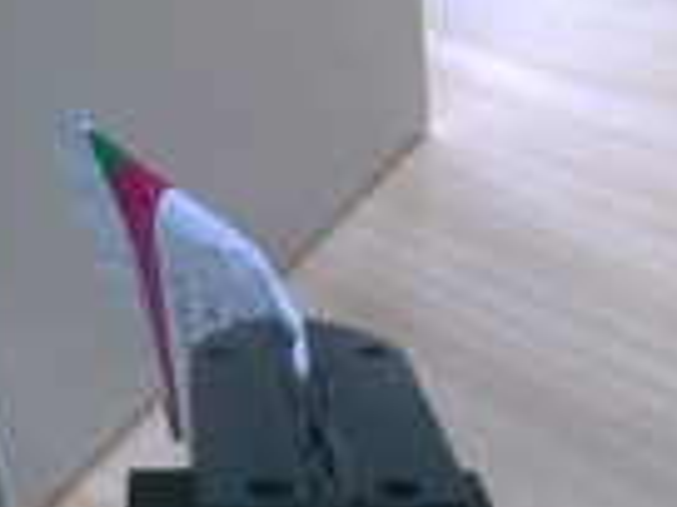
[request] Tell me if the surface at (x=455, y=241) is beyond 100 millimetres from the camera. (yes/no)
[reply] Yes
[request] Estimate the distance from the camera to the surface at (x=321, y=206). (in mm) Just the number.
[reply] 222
[request] Depth check: which is nearer the camera, the surface at (x=261, y=231) or the surface at (x=92, y=82)?
[reply] surface at (x=92, y=82)
[request] Give me the range from the camera to the surface at (x=385, y=7). (in mm) Just the number.
[reply] 213
[request] If I'm looking through this camera, how far away is the surface at (x=430, y=181)? (in mm) Just the number.
[reply] 237
[request] Let me know the depth of the surface at (x=584, y=315). (in mm) Just the number.
[reply] 209
